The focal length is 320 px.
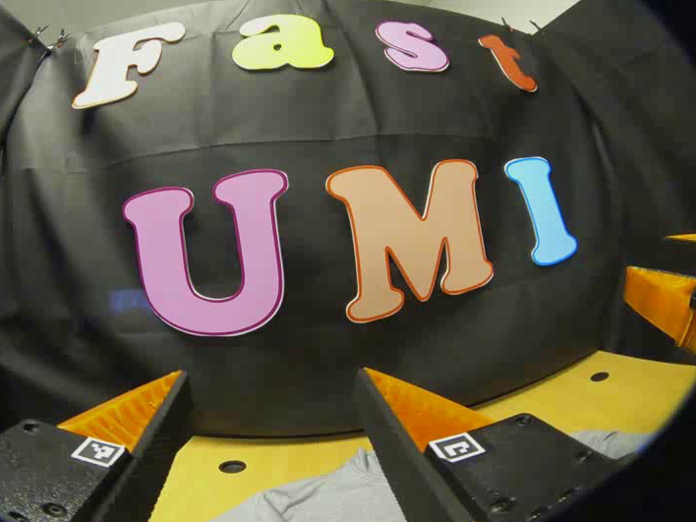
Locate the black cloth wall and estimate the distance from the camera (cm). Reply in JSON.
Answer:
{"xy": [272, 131], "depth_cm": 56.7}

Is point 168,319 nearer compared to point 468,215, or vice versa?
point 168,319

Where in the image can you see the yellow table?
(587, 396)

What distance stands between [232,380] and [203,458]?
0.764 feet

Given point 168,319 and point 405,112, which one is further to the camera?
point 405,112

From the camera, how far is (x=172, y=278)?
0.506 meters

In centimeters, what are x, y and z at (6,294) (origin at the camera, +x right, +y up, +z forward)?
(-70.1, -11.3, 36.3)

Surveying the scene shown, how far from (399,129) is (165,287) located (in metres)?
0.599

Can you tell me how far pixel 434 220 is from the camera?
1.978ft

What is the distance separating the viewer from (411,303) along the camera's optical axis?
600 mm

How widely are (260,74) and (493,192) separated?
0.610 metres

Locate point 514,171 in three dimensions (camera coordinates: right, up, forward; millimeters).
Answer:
(424, 228, 671)

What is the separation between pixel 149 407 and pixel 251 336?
45.3 cm

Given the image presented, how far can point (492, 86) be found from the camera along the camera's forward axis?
682mm

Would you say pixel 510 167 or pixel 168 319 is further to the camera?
pixel 510 167

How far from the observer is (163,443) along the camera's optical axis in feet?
0.285

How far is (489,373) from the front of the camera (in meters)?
0.603

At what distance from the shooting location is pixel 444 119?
0.645 m

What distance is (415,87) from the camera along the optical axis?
0.638 meters
